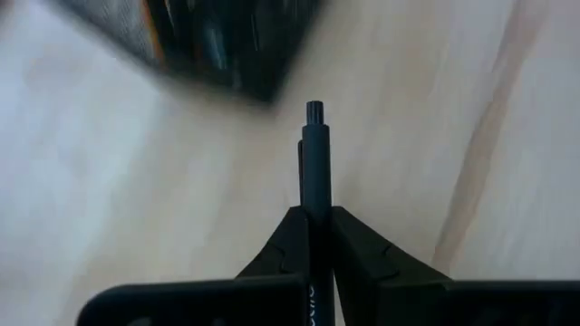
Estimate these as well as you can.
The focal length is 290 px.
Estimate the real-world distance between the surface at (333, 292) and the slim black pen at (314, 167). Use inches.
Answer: 1.6 in
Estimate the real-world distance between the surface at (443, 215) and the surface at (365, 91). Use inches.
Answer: 2.7 in
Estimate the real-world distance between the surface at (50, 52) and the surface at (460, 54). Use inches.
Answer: 12.9 in
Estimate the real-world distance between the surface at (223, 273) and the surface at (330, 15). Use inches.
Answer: 6.1 in
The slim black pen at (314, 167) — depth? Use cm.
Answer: 9.9 cm
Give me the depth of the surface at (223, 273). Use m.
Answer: 0.151 m
